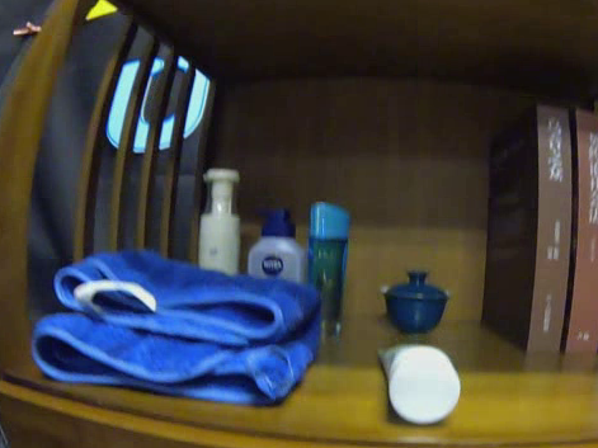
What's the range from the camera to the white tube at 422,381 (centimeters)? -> 19 cm
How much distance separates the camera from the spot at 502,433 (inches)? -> 7 in
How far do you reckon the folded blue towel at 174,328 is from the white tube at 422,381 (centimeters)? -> 16 cm
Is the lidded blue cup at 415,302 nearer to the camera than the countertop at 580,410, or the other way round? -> the countertop
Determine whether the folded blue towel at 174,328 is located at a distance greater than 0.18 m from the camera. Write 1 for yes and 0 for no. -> 1
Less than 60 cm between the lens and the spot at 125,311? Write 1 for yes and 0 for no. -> 1
